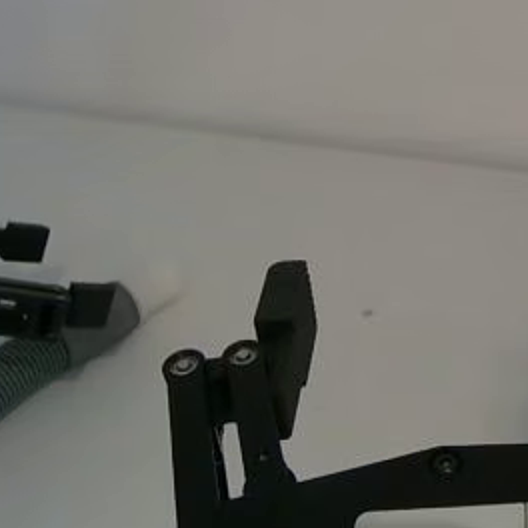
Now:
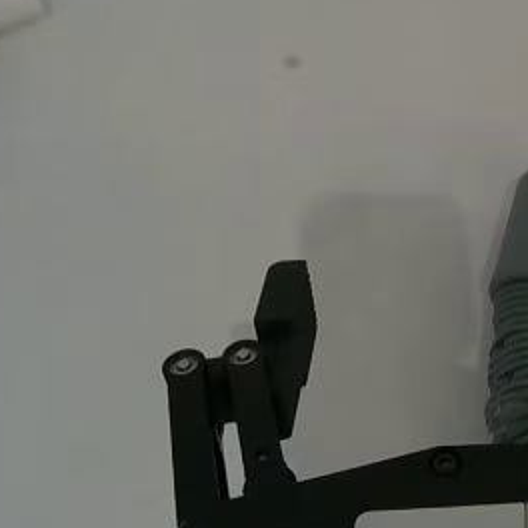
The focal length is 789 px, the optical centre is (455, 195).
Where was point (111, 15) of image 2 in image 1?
[235, 292]
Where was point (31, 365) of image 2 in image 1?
hidden
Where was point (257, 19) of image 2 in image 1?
[341, 290]
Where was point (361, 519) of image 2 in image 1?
on the gripper
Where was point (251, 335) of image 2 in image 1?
hidden
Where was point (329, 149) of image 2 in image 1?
[410, 369]
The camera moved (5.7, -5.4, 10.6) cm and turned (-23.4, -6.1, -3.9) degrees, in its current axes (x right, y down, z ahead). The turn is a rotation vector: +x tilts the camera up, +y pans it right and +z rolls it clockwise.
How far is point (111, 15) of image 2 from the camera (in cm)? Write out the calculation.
Same point in image 1: (235, 292)
Lens distortion: small
Corrected for the turn = (235, 292) rotated by (23.4, 6.1, 3.9) degrees = (323, -48)
Shift in x = 323 − 111 = 212 px
Pixels from centre = 323 − 455 = -132 px
Depth = (focal length × move right − pixels from centre × move ahead) / shift = (789 × 5.7 − (-132) × 10.6) / 212 = (4497.3 − (-1399.2)) / 212 = 5896.5 / 212 = 27.8 cm
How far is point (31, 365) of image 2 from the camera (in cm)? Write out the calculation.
Same point in image 1: hidden, so can't triangulate
Depth by eye ≈ 20.8 cm
